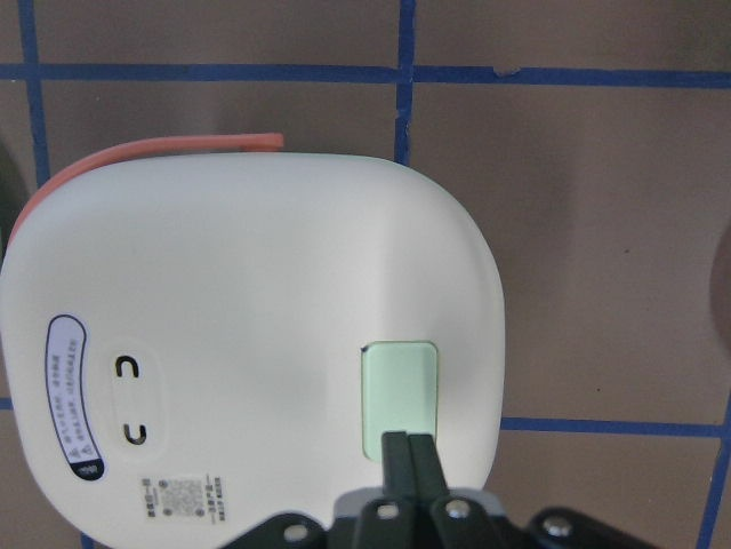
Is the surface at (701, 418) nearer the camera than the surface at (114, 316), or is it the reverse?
The surface at (114, 316).
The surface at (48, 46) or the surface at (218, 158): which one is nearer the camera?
The surface at (218, 158).
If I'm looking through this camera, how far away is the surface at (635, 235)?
0.346 m.
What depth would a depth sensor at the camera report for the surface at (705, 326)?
0.359 m.
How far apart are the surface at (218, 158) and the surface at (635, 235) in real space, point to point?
0.279 m.
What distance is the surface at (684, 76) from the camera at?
0.322 m.
